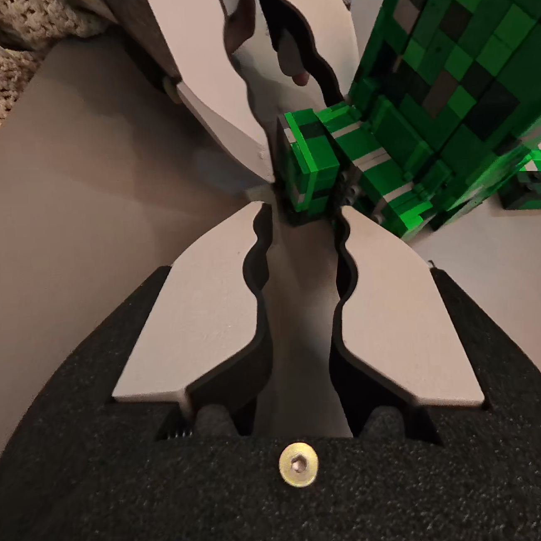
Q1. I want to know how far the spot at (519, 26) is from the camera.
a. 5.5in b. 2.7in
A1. b

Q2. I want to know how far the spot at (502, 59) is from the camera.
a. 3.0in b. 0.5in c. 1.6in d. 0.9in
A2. a

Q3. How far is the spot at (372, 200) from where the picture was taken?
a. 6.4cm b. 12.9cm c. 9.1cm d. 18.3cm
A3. b

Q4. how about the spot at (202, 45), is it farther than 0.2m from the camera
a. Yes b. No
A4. b

